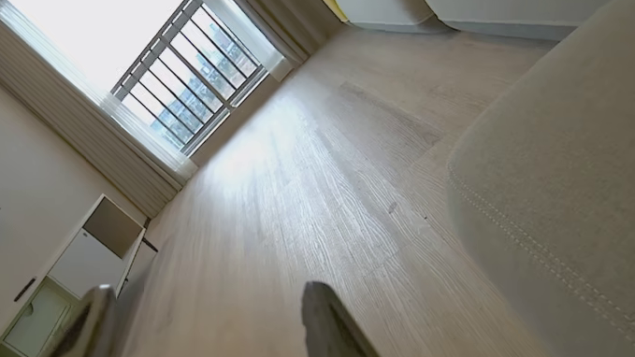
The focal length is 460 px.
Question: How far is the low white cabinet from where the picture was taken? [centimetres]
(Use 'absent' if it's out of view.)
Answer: approx. 192 cm

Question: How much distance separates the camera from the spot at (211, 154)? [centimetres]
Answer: approx. 364 cm

